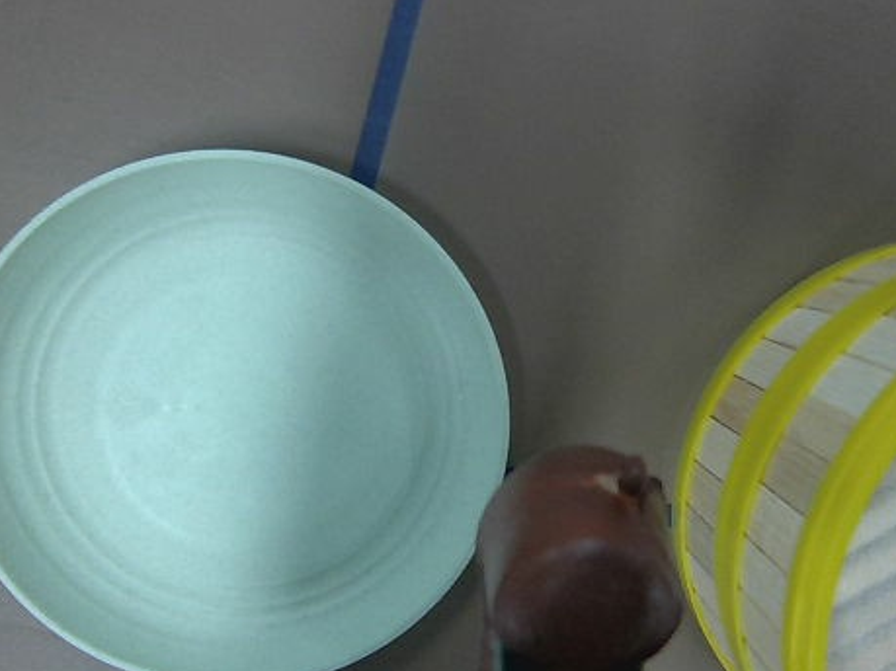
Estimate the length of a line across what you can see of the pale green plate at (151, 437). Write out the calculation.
Actual size ≈ 19.8 cm
Edges: (126, 669), (321, 169)
Apparent size = √((321 − 126)² + (669 − 169)²) = 537 px
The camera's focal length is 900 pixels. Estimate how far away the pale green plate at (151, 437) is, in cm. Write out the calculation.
Distance = focal length × actual size / apparent size = 900 × 19.8 / 537 = 33.2 cm
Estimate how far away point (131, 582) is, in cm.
34.8
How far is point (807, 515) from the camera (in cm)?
25.9
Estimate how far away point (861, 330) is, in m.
0.291
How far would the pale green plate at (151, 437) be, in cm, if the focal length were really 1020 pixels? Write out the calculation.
Distance = focal length × actual size / apparent size = 1020 × 19.8 / 537 = 37.6 cm
